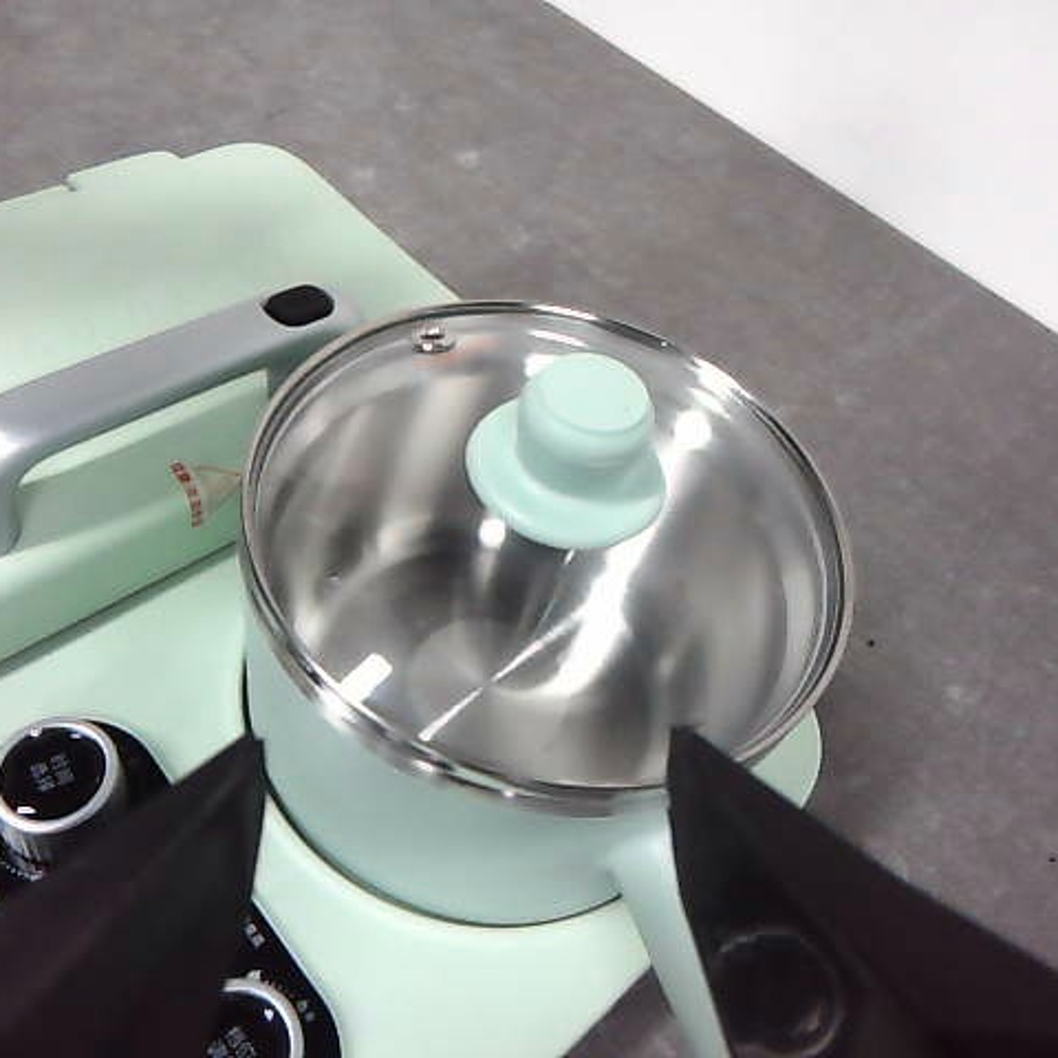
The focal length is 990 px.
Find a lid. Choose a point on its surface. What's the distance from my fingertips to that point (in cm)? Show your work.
Where the fingertips would meet: at (472, 764), depth ≈ 12.3 cm
Lid: at (587, 461), depth ≈ 22.3 cm
Ahead = object depth - fingertip depth = 22.3 - 12.3 = 10.0 cm
Right of the fingertips ≈ 2.7 cm
Down from the fingertips ≈ -4.4 cm
Distance = √(ahead² + right² + down²) = √(10.0² + 2.7² + (-4.4)²) = 11.3 cm
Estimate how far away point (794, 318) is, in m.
0.577
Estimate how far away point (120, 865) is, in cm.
8.9
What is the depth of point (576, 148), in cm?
65.8
